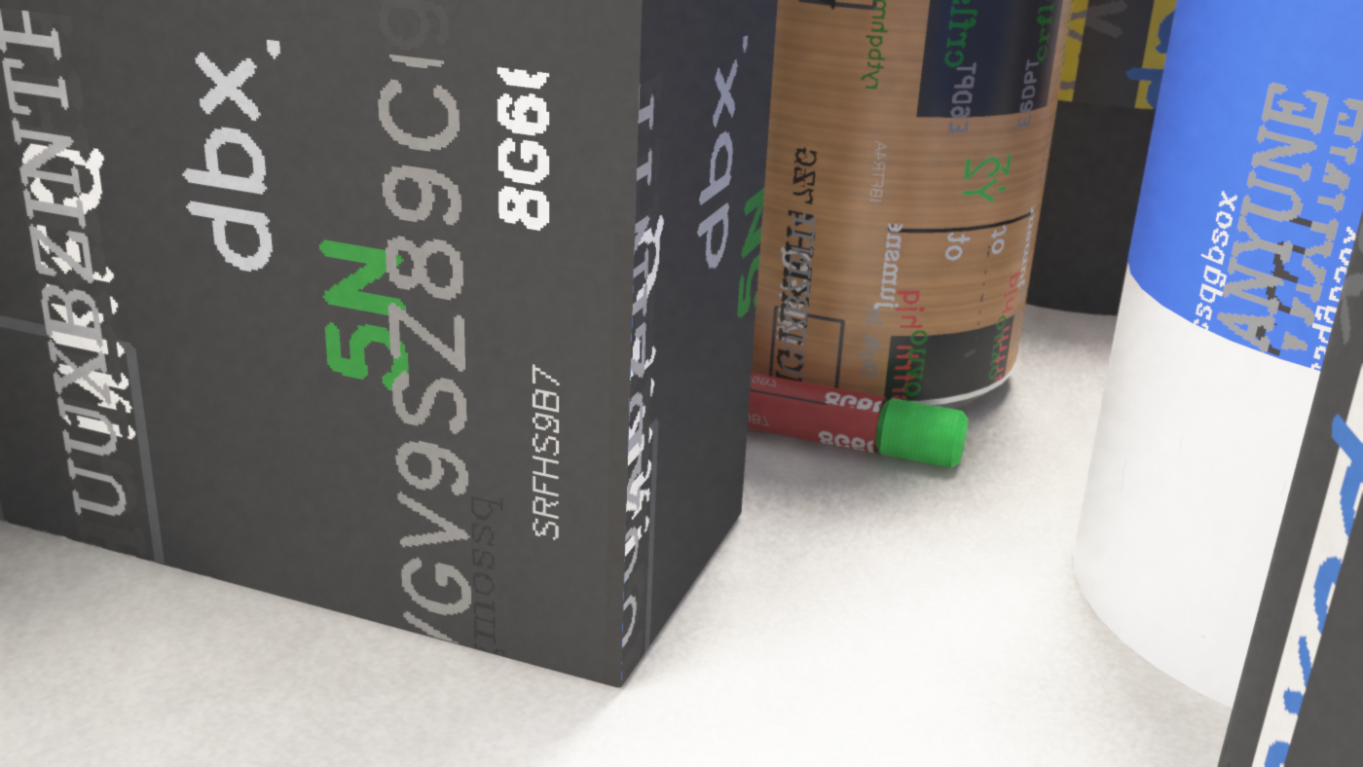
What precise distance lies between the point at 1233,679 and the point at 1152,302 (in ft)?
0.14

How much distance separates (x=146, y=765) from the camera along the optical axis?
128 millimetres

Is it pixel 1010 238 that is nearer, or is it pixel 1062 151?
pixel 1010 238

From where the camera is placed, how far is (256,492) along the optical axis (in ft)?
0.49

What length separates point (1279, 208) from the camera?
12.7 cm

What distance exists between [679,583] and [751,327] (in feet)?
0.11

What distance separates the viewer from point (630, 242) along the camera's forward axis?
0.12m

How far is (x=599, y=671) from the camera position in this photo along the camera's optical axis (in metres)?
0.14

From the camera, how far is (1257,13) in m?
0.12

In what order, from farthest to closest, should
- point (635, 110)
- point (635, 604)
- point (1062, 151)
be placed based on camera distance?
point (1062, 151)
point (635, 604)
point (635, 110)

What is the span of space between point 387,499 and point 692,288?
40mm

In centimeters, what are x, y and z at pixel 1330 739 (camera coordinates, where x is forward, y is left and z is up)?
(7.5, -3.7, -2.0)

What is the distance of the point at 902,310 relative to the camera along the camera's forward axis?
7.70 inches

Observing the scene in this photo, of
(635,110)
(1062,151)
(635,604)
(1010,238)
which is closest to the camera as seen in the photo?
(635,110)

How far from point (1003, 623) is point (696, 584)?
1.45 inches

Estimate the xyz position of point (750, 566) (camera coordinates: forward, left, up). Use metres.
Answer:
(0.166, -0.009, -0.023)

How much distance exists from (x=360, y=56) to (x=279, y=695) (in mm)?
66

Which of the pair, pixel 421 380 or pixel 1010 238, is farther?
pixel 1010 238

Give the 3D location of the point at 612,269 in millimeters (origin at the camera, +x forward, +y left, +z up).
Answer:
(123, 6, 11)

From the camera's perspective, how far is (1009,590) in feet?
0.54

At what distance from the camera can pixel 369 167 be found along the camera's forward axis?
128 millimetres

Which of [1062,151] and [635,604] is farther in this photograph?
[1062,151]
